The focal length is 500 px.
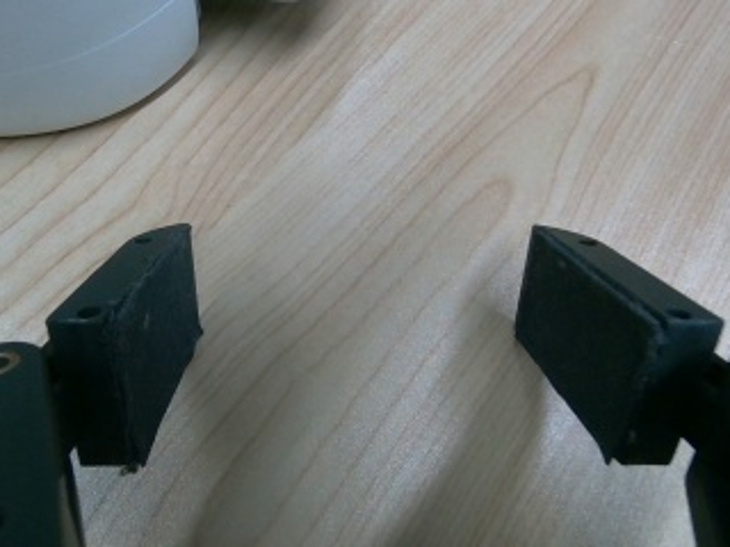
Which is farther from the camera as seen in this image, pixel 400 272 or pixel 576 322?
pixel 400 272

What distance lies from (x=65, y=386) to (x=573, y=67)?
147 mm

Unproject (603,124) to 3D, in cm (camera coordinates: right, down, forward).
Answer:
(6.2, -3.9, 13.5)

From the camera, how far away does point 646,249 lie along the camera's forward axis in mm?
119

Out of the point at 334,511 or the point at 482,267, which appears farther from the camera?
the point at 482,267

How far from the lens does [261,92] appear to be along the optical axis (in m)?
0.131

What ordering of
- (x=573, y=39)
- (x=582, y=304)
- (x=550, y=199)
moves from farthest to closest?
1. (x=573, y=39)
2. (x=550, y=199)
3. (x=582, y=304)

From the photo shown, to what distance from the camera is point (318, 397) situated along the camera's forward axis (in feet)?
0.321

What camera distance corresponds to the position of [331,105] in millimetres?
131

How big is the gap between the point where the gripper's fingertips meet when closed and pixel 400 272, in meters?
0.013

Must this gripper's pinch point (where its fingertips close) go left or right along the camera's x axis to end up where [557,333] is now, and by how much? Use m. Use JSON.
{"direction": "right", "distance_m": 0.037}

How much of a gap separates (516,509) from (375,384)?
0.112 feet

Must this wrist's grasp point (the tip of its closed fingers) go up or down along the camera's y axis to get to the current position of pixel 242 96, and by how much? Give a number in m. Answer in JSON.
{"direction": "up", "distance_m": 0.043}

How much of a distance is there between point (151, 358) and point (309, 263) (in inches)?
1.78

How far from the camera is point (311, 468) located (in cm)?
9.2

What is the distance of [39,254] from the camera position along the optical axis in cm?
10.6

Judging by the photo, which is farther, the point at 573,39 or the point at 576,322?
the point at 573,39

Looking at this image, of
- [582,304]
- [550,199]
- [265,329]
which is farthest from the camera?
[550,199]

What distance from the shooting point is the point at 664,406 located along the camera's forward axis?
0.070 metres

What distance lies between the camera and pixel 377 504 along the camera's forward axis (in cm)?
9.1

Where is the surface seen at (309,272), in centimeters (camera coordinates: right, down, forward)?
(-1.3, 0.0, 11.0)

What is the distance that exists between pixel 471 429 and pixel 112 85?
112 millimetres

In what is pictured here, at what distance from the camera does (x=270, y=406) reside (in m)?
0.096

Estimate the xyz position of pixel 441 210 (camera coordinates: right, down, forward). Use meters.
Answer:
(0.018, -0.015, 0.119)

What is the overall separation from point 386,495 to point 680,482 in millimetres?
55

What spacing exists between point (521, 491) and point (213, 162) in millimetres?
98

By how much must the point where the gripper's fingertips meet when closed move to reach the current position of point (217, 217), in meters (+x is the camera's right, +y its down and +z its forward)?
(-0.031, -0.009, 0.006)
